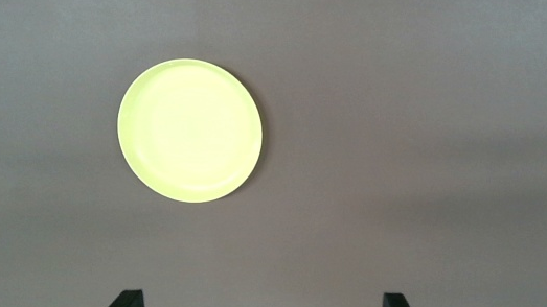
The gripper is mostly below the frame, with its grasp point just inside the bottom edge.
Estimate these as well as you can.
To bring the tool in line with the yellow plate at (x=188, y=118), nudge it left.
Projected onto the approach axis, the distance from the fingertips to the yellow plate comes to 0.37 metres.
